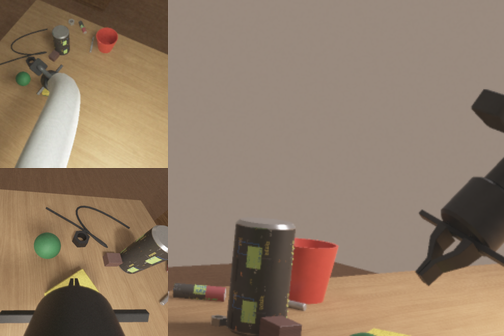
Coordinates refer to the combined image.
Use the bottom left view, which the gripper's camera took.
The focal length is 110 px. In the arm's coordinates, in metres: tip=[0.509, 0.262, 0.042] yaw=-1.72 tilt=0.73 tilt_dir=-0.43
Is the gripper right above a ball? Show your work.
Ball: at (47, 245)
Where the gripper would land if it went straight down: (65, 291)
Offset right in the picture ≈ -0.043 m
Offset up in the picture ≈ 0.078 m
Picture right, in the arm's axes = (cos(yaw), sin(yaw)) = (cos(-1.72), sin(-1.72)) = (-0.149, -0.989)
Picture up, in the arm's axes = (-sin(yaw), cos(yaw)) = (0.989, -0.149)
Move = offset right * picture right + offset up * picture up = -0.043 * (-0.149, -0.989) + 0.078 * (0.989, -0.149) = (0.084, 0.031) m
Goal = tip + move = (0.509, 0.262) + (0.084, 0.031) = (0.593, 0.293) m
Length of the move = sqrt(0.084^2 + 0.031^2) = 0.090 m
Lined up (within 0.02 m)? 0.090 >= 0.02, so no
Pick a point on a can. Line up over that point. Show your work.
Can: at (151, 249)
Where the gripper would land if it went straight down: (65, 291)
Offset right in the picture ≈ 0.144 m
Offset up in the picture ≈ 0.065 m
Picture right, in the arm's axes = (cos(yaw), sin(yaw)) = (cos(-1.72), sin(-1.72)) = (-0.149, -0.989)
Picture up, in the arm's axes = (-sin(yaw), cos(yaw)) = (0.989, -0.149)
Move = offset right * picture right + offset up * picture up = 0.144 * (-0.149, -0.989) + 0.065 * (0.989, -0.149) = (0.043, -0.152) m
Goal = tip + move = (0.509, 0.262) + (0.043, -0.152) = (0.552, 0.110) m
Length of the move = sqrt(0.043^2 + (-0.152)^2) = 0.158 m
Lined up to begin with (within 0.02 m)? 0.158 >= 0.02, so no
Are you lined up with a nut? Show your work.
Nut: at (82, 236)
Where the gripper would land if it went straight down: (65, 291)
Offset right in the picture ≈ 0.043 m
Offset up in the picture ≈ 0.145 m
Picture right, in the arm's axes = (cos(yaw), sin(yaw)) = (cos(-1.72), sin(-1.72)) = (-0.149, -0.989)
Picture up, in the arm's axes = (-sin(yaw), cos(yaw)) = (0.989, -0.149)
Move = offset right * picture right + offset up * picture up = 0.043 * (-0.149, -0.989) + 0.145 * (0.989, -0.149) = (0.137, -0.064) m
Goal = tip + move = (0.509, 0.262) + (0.137, -0.064) = (0.646, 0.198) m
Length of the move = sqrt(0.137^2 + (-0.064)^2) = 0.151 m
Lined up (within 0.02 m)? 0.151 >= 0.02, so no
